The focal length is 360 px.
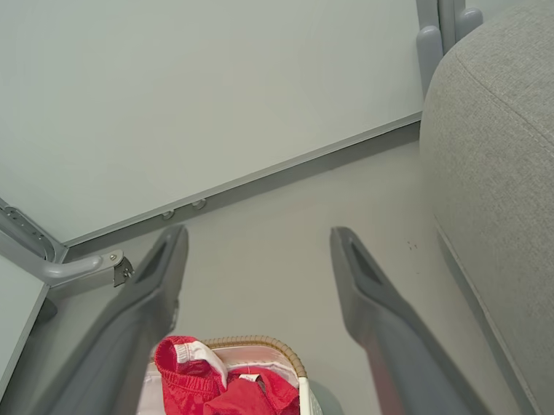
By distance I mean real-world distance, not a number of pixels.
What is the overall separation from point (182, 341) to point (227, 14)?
49.9 centimetres

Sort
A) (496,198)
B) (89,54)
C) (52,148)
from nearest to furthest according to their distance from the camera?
(496,198), (89,54), (52,148)

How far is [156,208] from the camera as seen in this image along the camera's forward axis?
0.84 meters

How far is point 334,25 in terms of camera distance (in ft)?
1.95

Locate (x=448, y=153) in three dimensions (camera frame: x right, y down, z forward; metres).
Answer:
(0.167, -0.053, 0.364)

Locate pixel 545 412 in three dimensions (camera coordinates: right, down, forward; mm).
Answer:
(218, 167, 300)

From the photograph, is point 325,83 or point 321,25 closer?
point 321,25

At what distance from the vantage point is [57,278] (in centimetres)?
78.4

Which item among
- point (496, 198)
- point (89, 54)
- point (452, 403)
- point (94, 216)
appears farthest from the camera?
point (94, 216)

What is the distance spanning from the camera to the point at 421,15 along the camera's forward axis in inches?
23.61

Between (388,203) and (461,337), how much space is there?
0.27 meters

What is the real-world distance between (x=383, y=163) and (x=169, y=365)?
56.9 cm

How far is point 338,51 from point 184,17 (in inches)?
10.42

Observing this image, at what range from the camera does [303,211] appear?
2.498ft

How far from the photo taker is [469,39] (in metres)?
0.38

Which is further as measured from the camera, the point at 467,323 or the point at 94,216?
the point at 94,216

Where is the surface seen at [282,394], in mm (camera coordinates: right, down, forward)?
(6, 204, 391)

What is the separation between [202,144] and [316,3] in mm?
331

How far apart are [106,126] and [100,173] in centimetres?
12.4

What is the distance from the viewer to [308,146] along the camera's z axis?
75.1 centimetres

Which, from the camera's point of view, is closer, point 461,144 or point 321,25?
point 461,144

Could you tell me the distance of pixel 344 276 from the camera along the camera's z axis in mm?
96

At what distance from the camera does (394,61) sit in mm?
646
